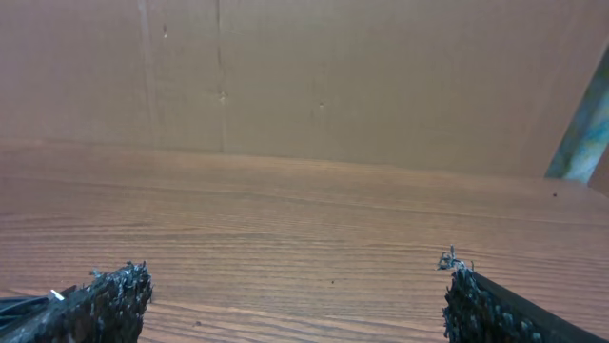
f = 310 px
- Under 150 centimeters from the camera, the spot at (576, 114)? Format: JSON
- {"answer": true}
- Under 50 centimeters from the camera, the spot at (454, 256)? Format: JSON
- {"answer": true}
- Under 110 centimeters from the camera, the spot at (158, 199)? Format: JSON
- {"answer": true}
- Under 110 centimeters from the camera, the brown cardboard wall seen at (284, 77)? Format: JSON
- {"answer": true}
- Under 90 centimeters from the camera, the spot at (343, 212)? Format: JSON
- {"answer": true}
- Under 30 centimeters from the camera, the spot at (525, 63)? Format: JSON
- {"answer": false}
